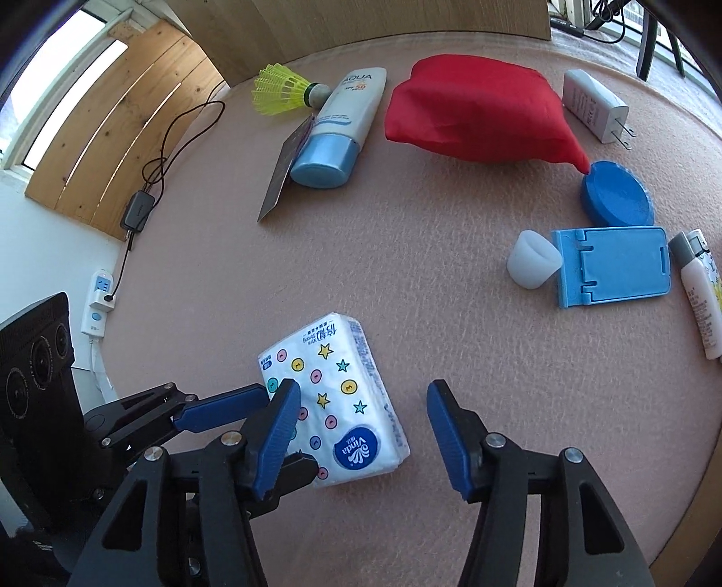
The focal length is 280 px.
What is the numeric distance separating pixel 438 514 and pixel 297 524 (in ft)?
0.29

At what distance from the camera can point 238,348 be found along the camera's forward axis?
0.595 ft

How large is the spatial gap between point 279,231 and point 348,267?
2.72 inches

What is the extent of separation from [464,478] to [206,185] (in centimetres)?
35.2

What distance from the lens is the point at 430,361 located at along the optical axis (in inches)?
5.08

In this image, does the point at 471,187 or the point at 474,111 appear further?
the point at 471,187

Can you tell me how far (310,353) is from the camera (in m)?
0.12

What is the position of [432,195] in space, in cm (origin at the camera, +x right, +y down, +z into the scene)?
(4.0, -6.8, 14.7)

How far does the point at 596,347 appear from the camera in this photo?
96 mm

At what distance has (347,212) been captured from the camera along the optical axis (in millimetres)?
168

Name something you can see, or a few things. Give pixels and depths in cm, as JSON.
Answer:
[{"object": "tissue pack", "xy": [336, 402], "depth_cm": 11.3}]

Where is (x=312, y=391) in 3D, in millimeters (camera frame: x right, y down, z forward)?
(-22, 34, 119)

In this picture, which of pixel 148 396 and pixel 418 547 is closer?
pixel 418 547

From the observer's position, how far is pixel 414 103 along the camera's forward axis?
0.358 ft

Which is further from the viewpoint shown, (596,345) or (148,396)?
(148,396)

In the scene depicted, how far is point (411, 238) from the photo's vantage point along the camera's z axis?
5.78 inches

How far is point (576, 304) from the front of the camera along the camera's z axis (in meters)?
0.10

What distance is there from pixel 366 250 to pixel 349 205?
3.7 centimetres
